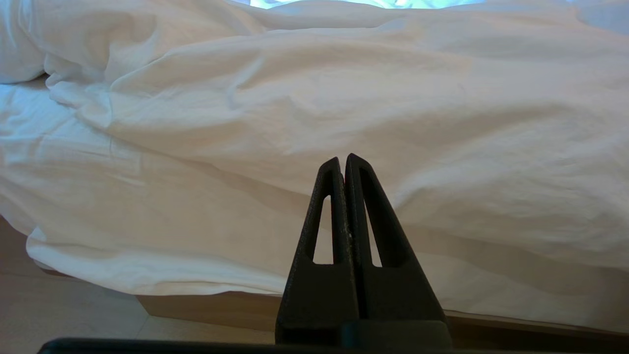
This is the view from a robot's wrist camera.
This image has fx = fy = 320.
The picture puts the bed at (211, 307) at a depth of 68 cm.
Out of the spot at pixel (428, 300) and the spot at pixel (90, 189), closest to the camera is the spot at pixel (428, 300).
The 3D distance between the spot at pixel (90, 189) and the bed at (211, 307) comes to 35 cm.
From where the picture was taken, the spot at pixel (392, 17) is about 38 cm away.
